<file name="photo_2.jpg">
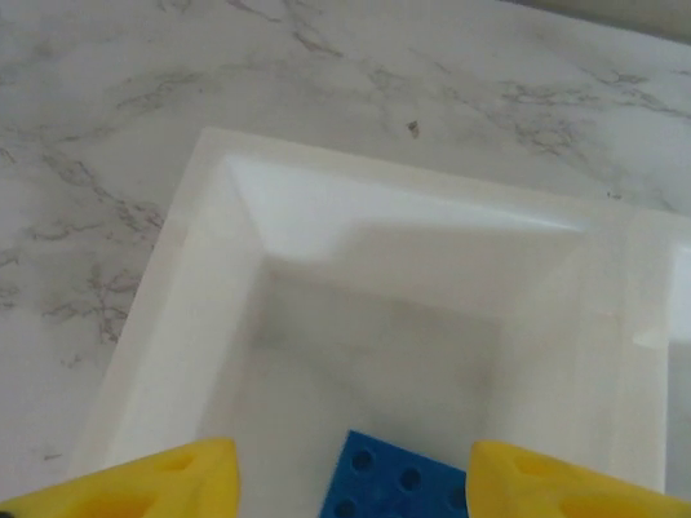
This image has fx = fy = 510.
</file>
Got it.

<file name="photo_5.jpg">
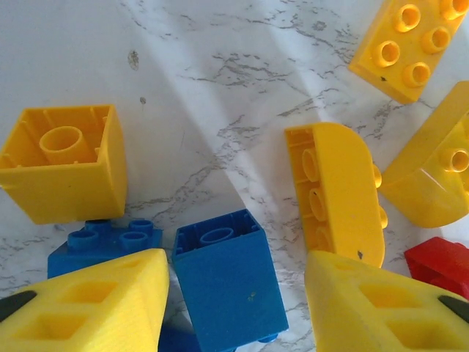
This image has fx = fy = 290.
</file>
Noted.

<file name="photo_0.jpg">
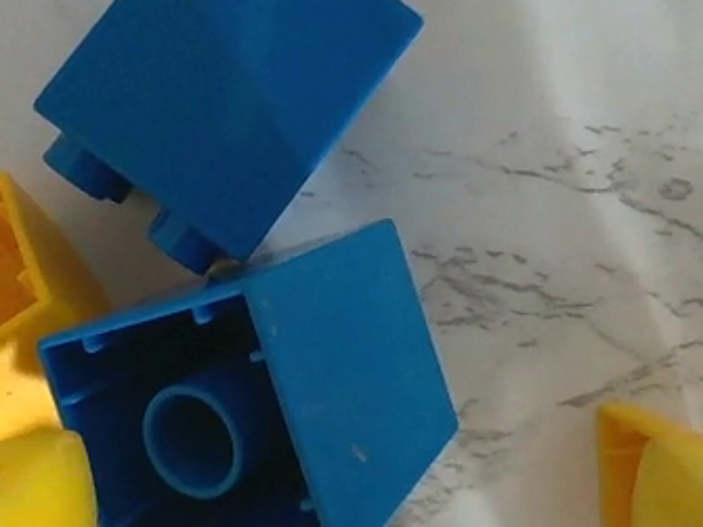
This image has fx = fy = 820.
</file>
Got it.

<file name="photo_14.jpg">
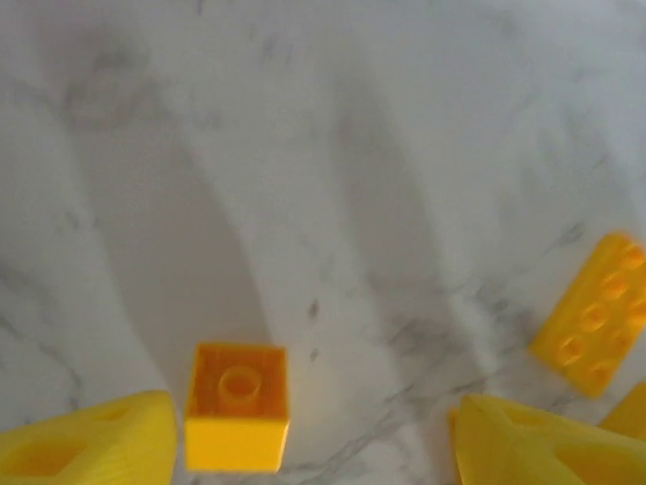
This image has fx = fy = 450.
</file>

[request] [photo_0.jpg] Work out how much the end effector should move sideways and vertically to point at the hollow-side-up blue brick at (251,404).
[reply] left: 0.014 m and up: 0.006 m
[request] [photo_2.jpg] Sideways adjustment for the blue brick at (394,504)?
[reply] right: 0.013 m
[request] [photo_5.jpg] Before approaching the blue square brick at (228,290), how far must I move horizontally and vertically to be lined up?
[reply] left: 0.003 m and down: 0.007 m
